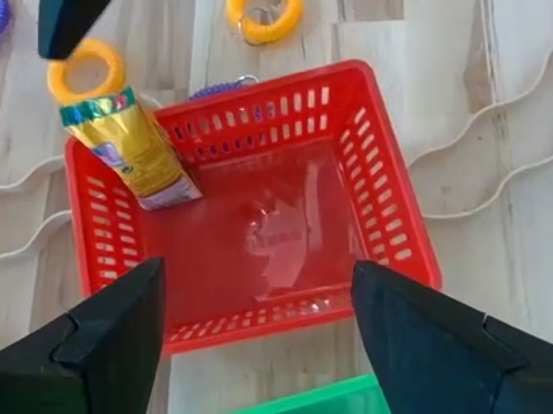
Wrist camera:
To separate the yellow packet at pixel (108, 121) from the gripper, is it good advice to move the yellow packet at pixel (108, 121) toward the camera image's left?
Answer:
yes
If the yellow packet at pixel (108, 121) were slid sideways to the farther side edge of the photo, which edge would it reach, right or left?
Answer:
right
